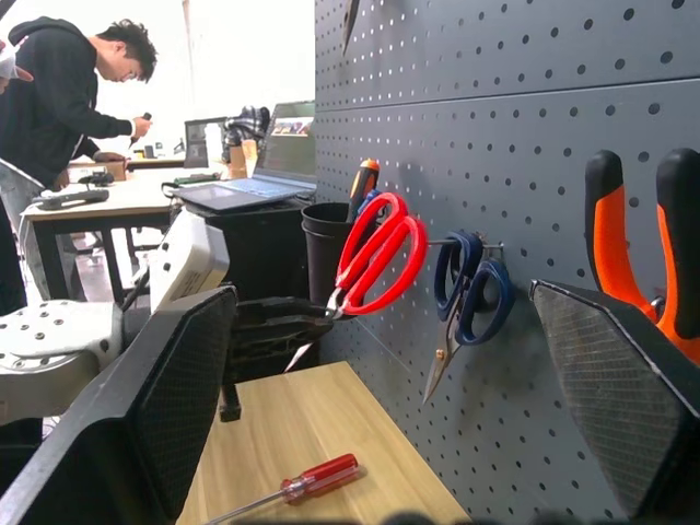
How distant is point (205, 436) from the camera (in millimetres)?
83

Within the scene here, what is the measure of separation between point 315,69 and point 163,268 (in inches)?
19.48

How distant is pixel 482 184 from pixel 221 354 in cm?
29.3

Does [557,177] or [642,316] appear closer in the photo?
[642,316]

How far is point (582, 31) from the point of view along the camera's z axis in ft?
0.803

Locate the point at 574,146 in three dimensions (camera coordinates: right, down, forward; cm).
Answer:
(13.8, -7.1, 25.7)

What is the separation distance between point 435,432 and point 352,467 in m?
0.097

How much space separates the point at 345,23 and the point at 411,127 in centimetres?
20.2

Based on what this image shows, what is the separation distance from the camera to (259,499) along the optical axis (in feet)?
1.440

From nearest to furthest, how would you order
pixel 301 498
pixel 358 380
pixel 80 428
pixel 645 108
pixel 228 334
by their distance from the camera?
pixel 80 428, pixel 228 334, pixel 645 108, pixel 301 498, pixel 358 380

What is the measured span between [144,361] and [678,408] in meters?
0.081

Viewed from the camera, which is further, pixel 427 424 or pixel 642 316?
pixel 427 424

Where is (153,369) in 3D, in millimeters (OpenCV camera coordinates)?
(-30, 17, 68)

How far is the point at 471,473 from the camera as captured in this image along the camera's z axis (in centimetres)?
39.7

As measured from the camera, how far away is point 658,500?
65 mm

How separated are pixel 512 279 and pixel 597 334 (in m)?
0.246

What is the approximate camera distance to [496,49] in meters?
0.305

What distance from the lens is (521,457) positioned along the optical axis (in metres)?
0.333

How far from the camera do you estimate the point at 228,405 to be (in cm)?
27.3

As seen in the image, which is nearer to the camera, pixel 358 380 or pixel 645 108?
pixel 645 108

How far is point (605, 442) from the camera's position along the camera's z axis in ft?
0.252

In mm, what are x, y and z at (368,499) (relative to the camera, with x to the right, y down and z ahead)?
(23, 237, 430)

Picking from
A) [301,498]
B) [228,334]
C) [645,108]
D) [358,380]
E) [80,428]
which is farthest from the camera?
[358,380]
